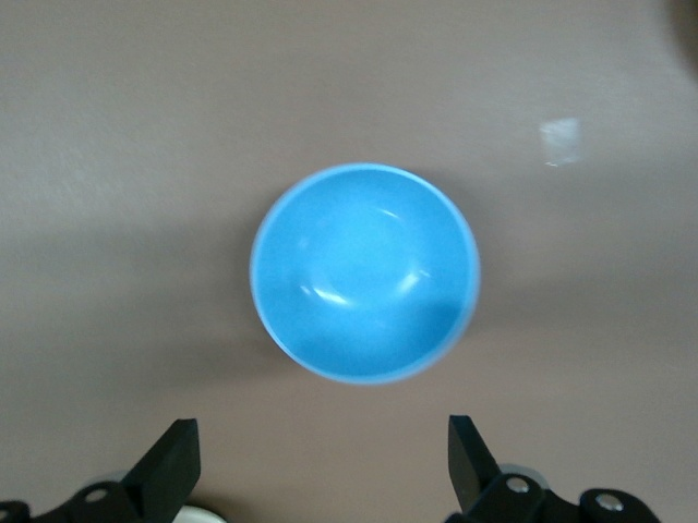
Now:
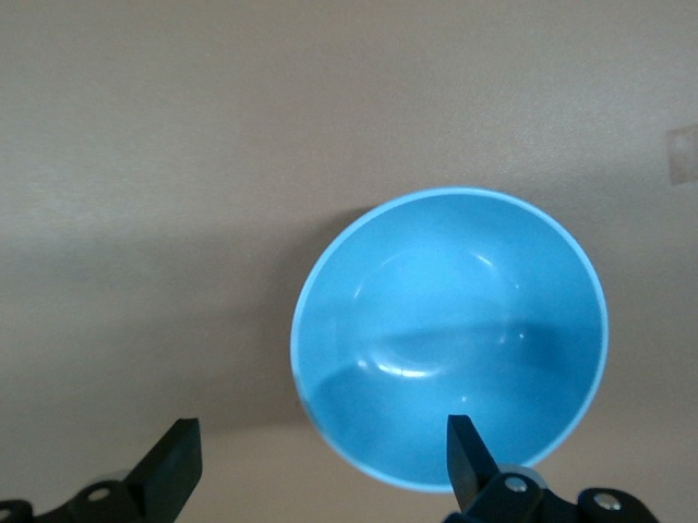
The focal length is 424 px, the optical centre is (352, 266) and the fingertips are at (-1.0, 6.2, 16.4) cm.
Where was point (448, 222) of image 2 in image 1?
[368, 191]
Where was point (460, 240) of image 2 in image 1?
[379, 204]
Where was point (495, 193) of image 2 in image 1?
[398, 169]
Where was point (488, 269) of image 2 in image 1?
[401, 227]
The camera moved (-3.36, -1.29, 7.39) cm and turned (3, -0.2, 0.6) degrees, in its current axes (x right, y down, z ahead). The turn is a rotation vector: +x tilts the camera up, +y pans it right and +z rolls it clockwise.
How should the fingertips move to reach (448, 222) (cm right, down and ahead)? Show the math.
In image 1: (368, 191)
Lens distortion: small
With the camera's turn undone = (368, 191) rotated by (-3, 0.2, -0.6) degrees = (369, 214)
Shift in x = 369 - 448 = -79 px
Pixels from centre = 369 - 352 = 17 px
Depth = (focal length · move right - pixels from centre · move ahead) / shift = (424 · (-3.36) - 17 · 7.39) / (-79) = (-1424.64 - 125.63) / (-79) = -1550.27 / (-79) = 19.6 cm
Right of the camera = (x - centre x) · depth / focal length = (448 - 352) · 19.6 / 424 = 4.4 cm
Down from the camera = (y - centre y) · depth / focal length = (222 - 266) · 19.6 / 424 = -2.0 cm
Offset = (right, down, depth) - fingertips = (4.4, -2.0, 19.6) - (-1.0, 6.2, 16.4) = (5.4, -8.2, 3.2) cm
If I closed now, would that point be between the fingertips? no
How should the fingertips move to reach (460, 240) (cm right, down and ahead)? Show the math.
In image 1: (379, 204)
Lens distortion: small
With the camera's turn undone = (379, 204) rotated by (-3, 0.2, -0.6) degrees = (380, 226)
Shift in x = 380 - 460 = -80 px
Pixels from centre = 380 - 352 = 28 px
Depth = (focal length · move right - pixels from centre · move ahead) / shift = (424 · (-3.36) - 28 · 7.39) / (-80) = (-1424.64 - 206.92) / (-80) = -1631.56 / (-80) = 20.4 cm
Right of the camera = (x - centre x) · depth / focal length = (460 - 352) · 20.4 / 424 = 5.2 cm
Down from the camera = (y - centre y) · depth / focal length = (240 - 266) · 20.4 / 424 = -1.3 cm
Offset = (right, down, depth) - fingertips = (5.2, -1.3, 20.4) - (-1.0, 6.2, 16.4) = (6.2, -7.5, 4.0) cm
If I closed now, would that point be between the fingertips? no
